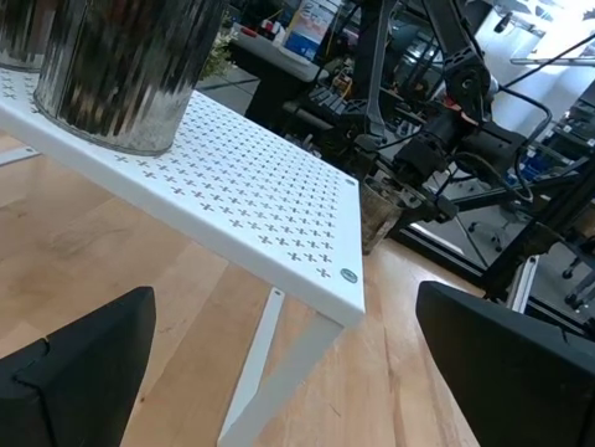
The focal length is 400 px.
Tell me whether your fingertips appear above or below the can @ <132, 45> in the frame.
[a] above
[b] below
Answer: b
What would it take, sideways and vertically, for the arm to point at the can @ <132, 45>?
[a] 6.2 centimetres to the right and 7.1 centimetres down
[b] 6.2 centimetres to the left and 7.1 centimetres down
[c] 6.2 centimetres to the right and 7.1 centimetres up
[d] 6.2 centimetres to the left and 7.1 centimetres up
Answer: d
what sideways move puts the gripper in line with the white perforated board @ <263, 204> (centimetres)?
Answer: 0.1 centimetres to the left
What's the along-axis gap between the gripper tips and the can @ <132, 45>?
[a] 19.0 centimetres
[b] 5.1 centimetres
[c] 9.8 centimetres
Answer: c
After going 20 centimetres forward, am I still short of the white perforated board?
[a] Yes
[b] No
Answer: b
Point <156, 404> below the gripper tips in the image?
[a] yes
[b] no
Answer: a
